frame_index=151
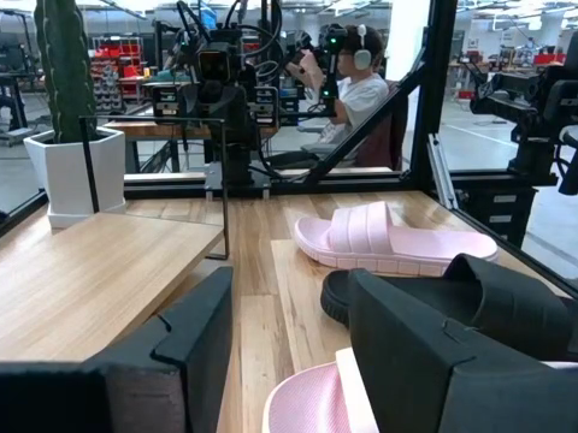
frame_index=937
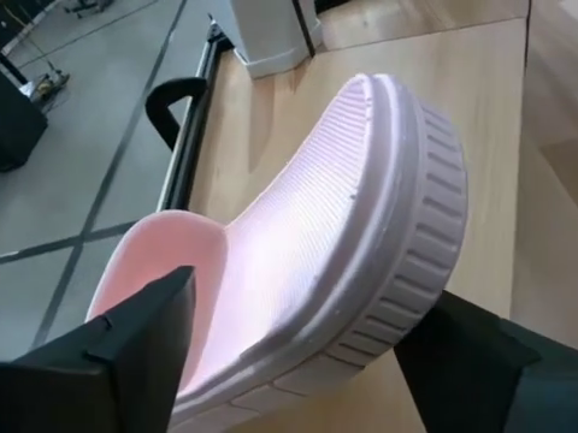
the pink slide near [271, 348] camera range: 9.0 cm.
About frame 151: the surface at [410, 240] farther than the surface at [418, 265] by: 10.0 cm.
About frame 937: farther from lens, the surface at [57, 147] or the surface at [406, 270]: The surface at [57, 147].
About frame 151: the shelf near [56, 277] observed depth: 38.5 cm.
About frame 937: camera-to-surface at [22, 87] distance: 363.9 cm.
